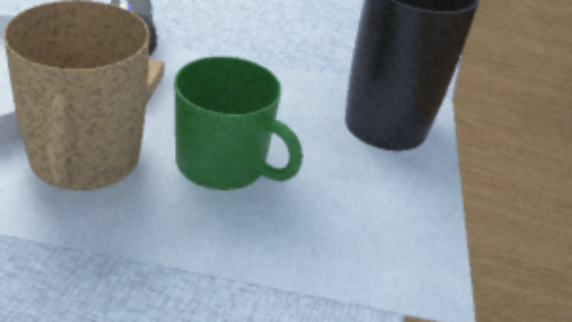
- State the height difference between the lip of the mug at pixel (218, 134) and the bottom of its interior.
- about 6.9 cm
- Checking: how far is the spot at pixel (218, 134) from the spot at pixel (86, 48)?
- about 13.1 cm
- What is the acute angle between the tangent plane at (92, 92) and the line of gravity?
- about 1°
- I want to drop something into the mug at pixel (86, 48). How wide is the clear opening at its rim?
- about 9.4 cm
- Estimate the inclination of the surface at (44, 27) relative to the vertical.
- about 1°
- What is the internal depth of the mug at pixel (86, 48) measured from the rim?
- about 10.6 cm
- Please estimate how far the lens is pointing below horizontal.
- about 39°
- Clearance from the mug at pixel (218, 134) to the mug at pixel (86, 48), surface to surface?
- about 1.9 cm
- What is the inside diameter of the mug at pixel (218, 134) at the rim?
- about 7.6 cm
